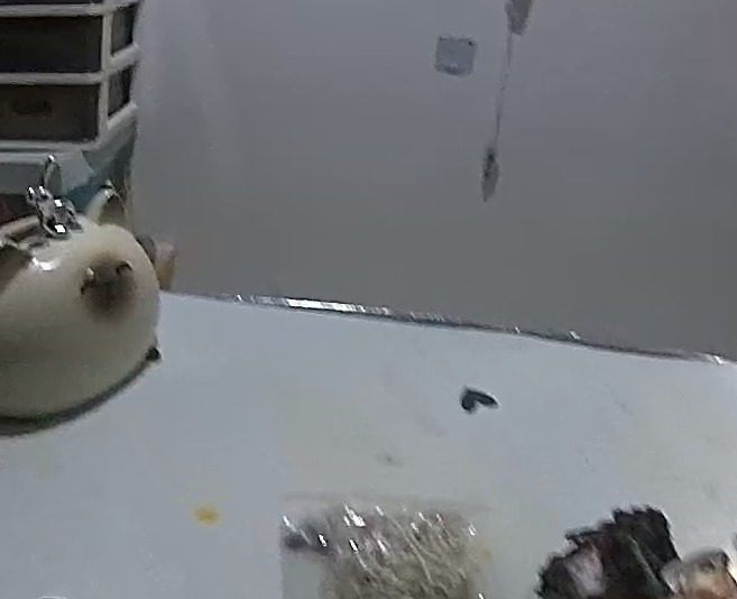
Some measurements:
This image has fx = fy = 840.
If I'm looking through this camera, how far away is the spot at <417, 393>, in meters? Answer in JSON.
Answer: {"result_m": 0.620}
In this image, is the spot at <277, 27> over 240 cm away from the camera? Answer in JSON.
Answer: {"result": false}
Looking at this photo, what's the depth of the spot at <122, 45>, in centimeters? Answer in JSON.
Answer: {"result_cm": 113.0}
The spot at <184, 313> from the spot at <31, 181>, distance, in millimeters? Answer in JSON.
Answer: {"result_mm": 441}
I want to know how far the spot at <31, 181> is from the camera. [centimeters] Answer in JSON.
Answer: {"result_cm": 99.3}
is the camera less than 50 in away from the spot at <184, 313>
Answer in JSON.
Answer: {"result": true}
